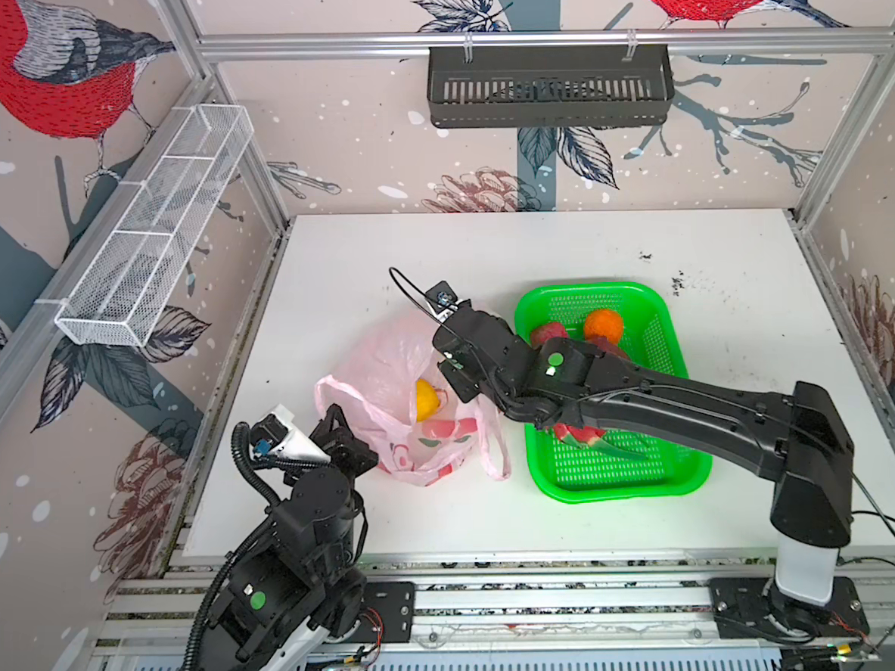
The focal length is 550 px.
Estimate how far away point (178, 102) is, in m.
0.934
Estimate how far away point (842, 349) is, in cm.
102.9
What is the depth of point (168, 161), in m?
0.843
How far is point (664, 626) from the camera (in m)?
0.733
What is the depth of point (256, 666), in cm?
53.3
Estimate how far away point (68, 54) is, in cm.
72.5
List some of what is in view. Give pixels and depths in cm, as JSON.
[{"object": "white wire mesh shelf", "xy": [149, 231], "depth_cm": 79.7}, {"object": "black hanging wire basket", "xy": [512, 86], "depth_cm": 110.4}]
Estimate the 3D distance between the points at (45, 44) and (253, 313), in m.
0.596
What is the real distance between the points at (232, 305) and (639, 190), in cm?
91.2
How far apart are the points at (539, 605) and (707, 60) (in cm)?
94.8
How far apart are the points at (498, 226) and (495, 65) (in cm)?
40.1
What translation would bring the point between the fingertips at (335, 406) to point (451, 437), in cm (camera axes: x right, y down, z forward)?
15.2, 6.4, 6.6
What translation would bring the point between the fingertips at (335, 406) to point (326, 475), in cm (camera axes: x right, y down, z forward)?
5.0, 2.4, -18.4
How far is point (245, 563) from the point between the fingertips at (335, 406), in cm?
22.5
